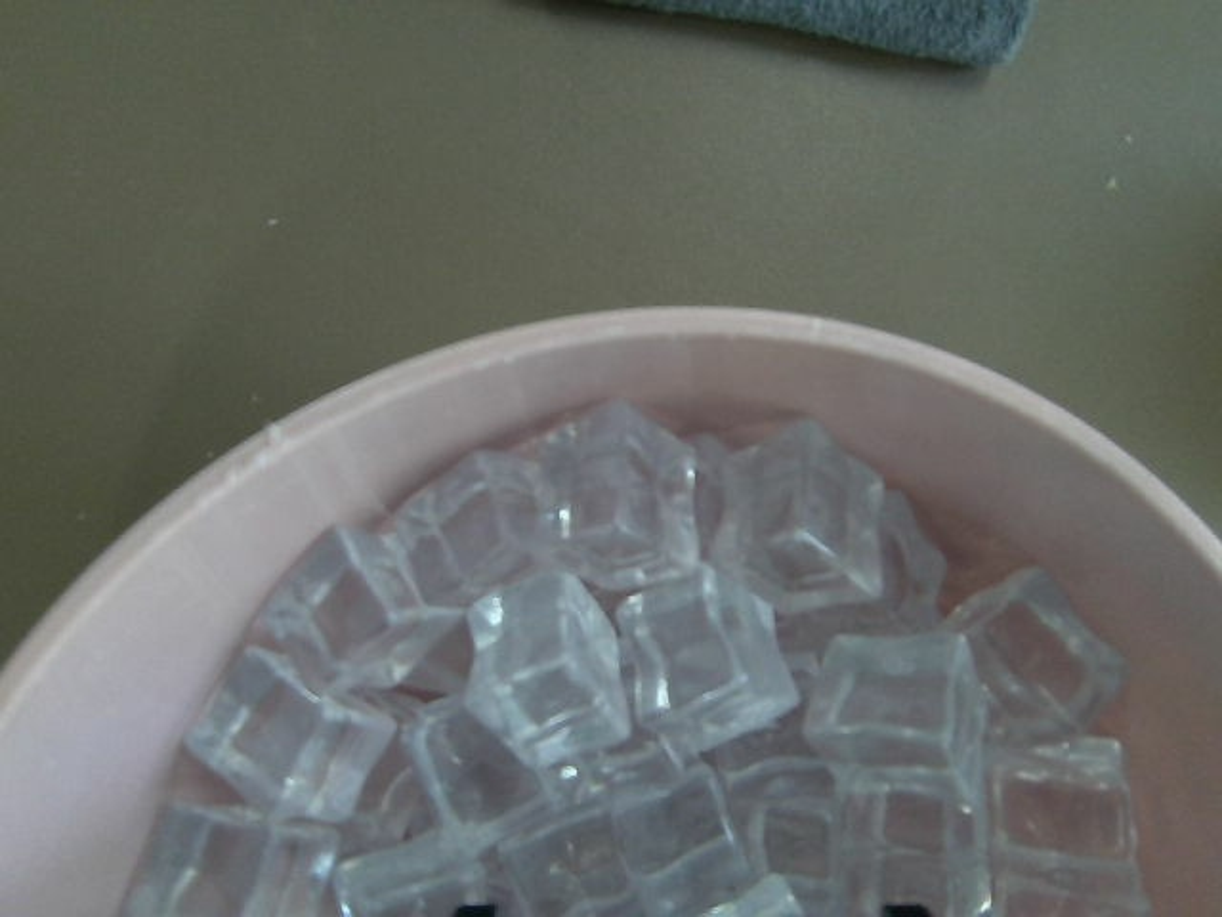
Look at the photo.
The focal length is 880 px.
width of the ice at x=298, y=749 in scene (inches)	1.1
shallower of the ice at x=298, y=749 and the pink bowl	pink bowl
